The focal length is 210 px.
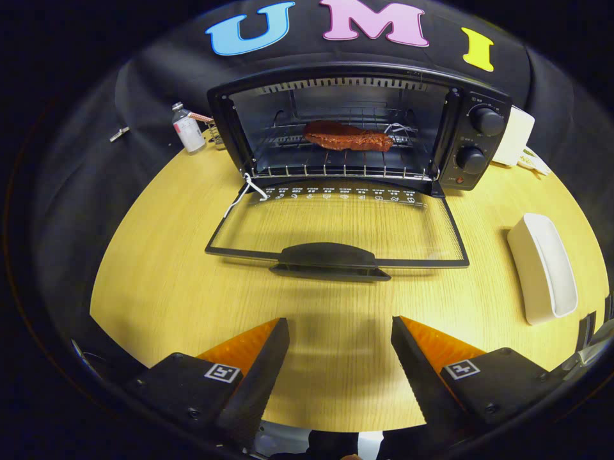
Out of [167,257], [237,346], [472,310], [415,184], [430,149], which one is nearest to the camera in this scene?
[237,346]

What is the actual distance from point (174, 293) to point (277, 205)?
0.203 m

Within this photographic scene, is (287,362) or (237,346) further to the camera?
(287,362)

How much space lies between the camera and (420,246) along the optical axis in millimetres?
205

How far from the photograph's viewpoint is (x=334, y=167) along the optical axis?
0.264m

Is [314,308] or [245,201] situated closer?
[314,308]

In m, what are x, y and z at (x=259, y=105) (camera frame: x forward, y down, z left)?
(0.235, -0.195, 0.073)

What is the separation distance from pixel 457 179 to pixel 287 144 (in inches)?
10.25

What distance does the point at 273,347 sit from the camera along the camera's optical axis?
0.104m

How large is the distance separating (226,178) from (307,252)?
26.4 centimetres

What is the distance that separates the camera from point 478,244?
191 millimetres

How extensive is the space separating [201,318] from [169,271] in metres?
0.109

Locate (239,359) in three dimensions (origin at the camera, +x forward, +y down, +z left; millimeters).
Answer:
(84, 75, 38)

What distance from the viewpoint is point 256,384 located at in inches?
2.59

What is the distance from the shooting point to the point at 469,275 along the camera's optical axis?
172 mm

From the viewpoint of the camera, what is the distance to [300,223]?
260 millimetres

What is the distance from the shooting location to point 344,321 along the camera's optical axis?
0.567ft

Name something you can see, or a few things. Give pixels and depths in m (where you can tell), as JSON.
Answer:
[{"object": "dark handle", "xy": [330, 259], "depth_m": 0.180}, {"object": "wire rack", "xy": [338, 167]}, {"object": "round wooden table", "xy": [165, 280], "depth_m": 0.246}, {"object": "small bottle", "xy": [186, 130], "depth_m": 0.399}, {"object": "black toaster oven", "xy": [357, 128]}, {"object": "empty white oblong dish", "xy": [545, 268]}]
